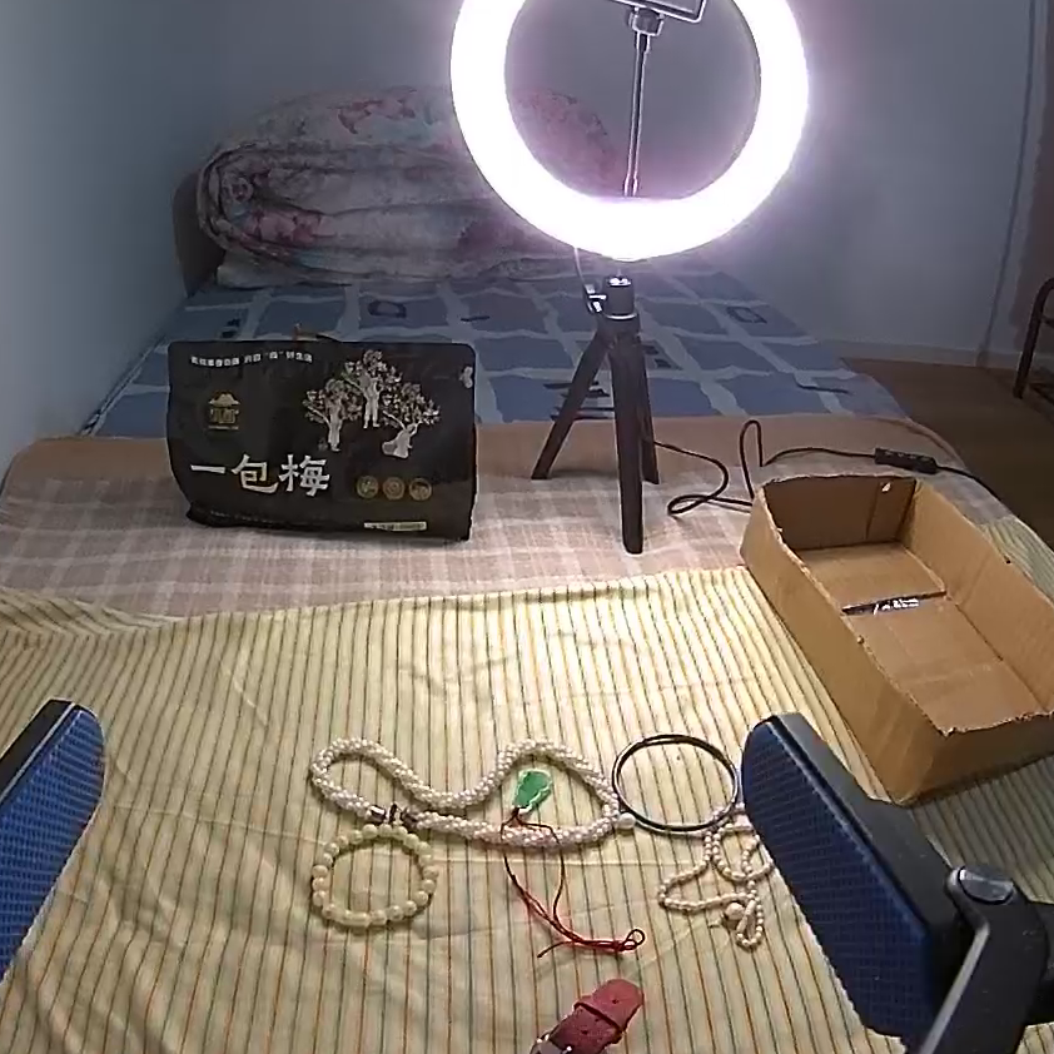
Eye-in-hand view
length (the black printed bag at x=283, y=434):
23.5cm
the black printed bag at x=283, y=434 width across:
14.3cm
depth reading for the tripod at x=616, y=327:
55.2cm
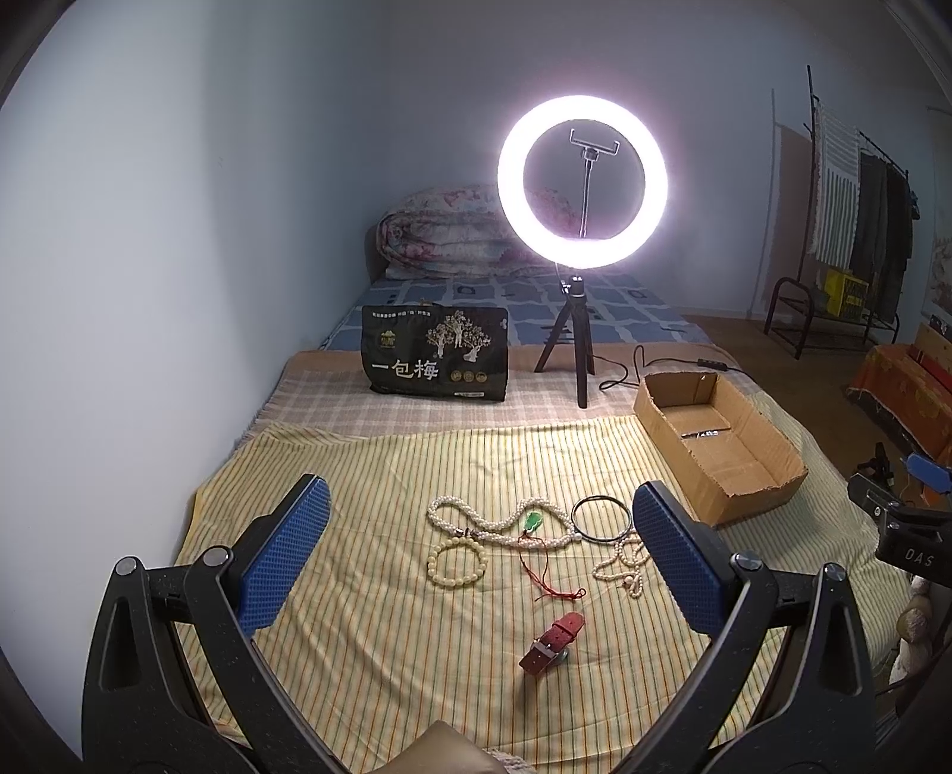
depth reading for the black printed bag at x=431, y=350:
56.6cm
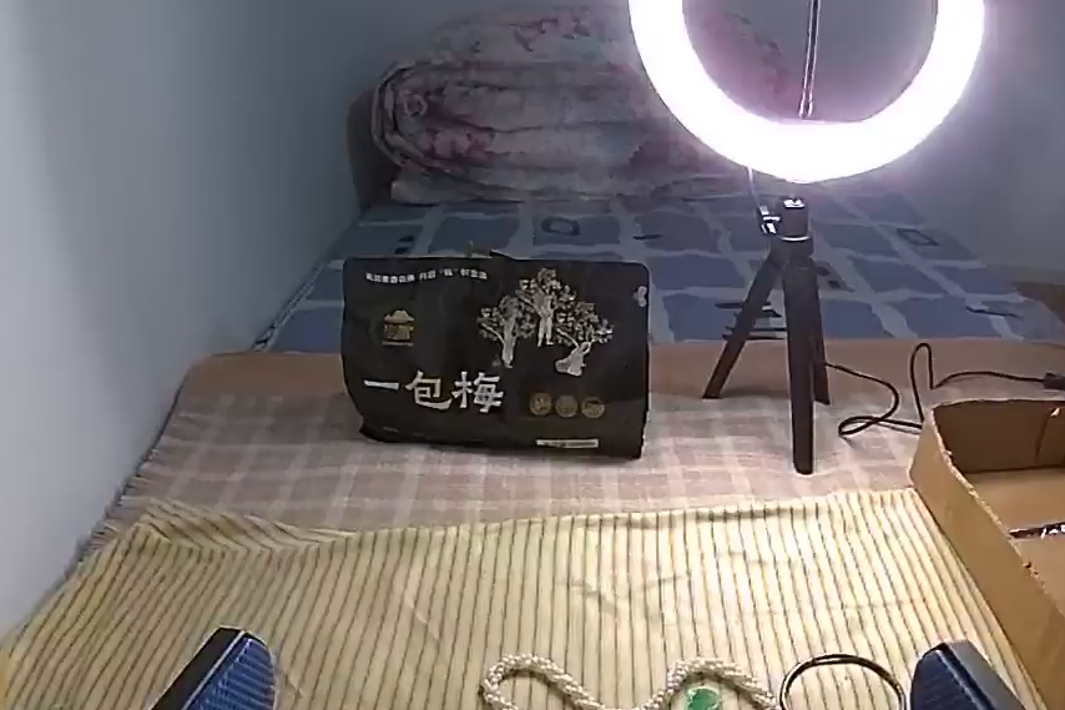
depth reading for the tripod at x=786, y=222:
54.6cm
